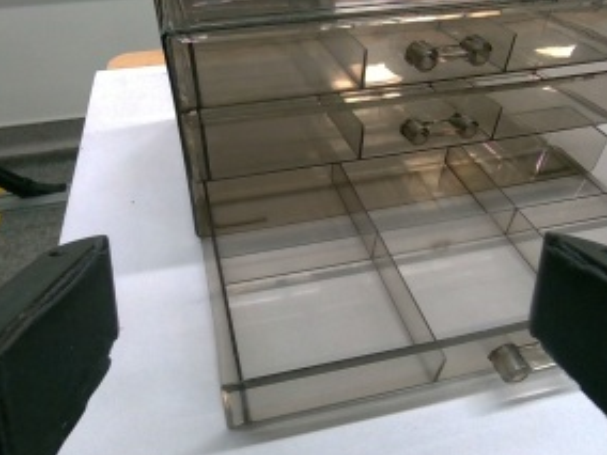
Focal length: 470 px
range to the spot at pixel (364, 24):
18.9 cm
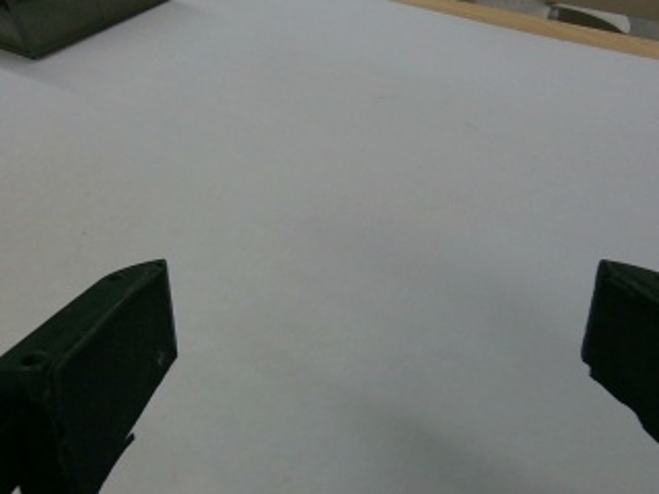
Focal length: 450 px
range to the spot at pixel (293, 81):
28.4 cm
